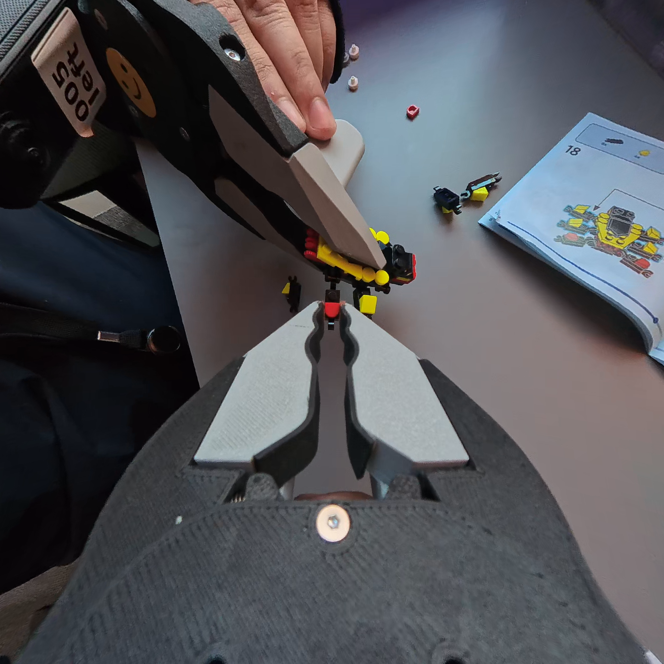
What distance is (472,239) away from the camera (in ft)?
0.637

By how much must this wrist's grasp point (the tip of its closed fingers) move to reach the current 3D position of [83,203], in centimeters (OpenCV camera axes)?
(-105.6, -53.2, 103.1)

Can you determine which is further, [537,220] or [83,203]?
[83,203]

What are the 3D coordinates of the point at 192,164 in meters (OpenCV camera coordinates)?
(-0.077, -0.093, 0.154)

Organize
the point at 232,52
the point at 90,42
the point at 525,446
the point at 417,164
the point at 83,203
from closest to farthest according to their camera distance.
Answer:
the point at 232,52, the point at 90,42, the point at 525,446, the point at 417,164, the point at 83,203

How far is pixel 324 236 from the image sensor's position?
0.441ft

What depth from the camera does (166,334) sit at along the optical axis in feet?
0.836

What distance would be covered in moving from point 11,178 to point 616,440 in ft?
1.072

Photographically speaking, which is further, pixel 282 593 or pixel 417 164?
pixel 417 164

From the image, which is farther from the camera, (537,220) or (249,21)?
(537,220)

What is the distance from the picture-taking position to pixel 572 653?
0.037 m

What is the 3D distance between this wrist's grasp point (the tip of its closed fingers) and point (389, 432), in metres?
0.092

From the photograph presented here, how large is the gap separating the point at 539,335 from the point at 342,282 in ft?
0.442

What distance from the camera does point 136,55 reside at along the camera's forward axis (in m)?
0.113

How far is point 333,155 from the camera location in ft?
0.448

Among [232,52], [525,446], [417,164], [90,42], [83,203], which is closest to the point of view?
[232,52]

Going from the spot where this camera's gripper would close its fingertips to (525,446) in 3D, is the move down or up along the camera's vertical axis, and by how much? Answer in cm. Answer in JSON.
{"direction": "down", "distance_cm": 8.6}

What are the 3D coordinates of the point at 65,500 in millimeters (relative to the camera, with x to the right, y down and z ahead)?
(-204, 129, 213)

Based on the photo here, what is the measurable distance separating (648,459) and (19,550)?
413 millimetres

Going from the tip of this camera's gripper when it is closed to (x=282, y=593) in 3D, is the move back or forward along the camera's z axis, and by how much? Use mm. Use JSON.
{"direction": "back", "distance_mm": 111}

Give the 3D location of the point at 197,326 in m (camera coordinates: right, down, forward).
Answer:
(-0.109, -0.005, 0.226)

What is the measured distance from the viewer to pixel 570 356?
17.5 cm

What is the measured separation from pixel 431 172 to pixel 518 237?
78 mm

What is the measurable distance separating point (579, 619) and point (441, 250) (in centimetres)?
19.0

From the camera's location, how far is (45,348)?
0.679 ft

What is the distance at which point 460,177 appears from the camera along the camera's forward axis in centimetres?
20.1

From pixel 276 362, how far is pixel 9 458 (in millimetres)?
221
